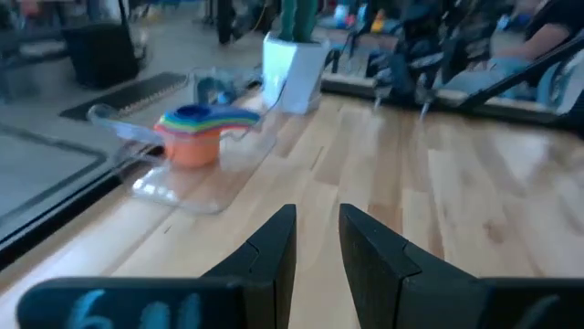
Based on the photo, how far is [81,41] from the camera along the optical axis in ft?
9.216

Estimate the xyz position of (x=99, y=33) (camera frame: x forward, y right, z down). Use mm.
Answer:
(2890, -1930, -1321)

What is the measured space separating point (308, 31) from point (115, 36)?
330.5 centimetres

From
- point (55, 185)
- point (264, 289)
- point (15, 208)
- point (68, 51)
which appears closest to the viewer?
point (264, 289)

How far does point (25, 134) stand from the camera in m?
2.256

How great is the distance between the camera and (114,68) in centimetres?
311.5

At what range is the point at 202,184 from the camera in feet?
1.333

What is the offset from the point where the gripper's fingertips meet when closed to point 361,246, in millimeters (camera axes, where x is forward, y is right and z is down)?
(-29, 8, 3)

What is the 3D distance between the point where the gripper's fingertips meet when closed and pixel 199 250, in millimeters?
240

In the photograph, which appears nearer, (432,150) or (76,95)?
(432,150)

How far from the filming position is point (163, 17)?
512.2 cm

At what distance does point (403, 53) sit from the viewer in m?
0.498

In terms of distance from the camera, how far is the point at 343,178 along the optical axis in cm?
43.9

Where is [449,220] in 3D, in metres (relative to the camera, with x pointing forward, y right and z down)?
(0.371, 0.196, 0.068)

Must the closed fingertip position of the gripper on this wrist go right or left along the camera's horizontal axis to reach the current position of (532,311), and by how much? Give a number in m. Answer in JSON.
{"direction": "right", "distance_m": 0.020}

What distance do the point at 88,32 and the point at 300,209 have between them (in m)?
3.412

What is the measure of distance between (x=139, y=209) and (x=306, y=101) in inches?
15.51

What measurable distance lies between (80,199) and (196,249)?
15.9 cm

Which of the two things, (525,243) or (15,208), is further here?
(15,208)

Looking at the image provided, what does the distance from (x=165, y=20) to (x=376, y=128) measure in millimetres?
5766

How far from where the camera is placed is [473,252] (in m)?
0.328

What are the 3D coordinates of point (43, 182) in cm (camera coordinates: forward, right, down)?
(178.8, -153.5, 9.3)

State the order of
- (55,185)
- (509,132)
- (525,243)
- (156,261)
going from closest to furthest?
(156,261)
(525,243)
(509,132)
(55,185)

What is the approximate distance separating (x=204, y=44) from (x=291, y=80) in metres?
4.628

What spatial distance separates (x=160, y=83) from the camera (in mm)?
3327

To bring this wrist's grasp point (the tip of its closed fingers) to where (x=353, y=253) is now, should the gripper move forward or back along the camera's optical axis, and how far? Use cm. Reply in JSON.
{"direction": "back", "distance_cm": 2.2}
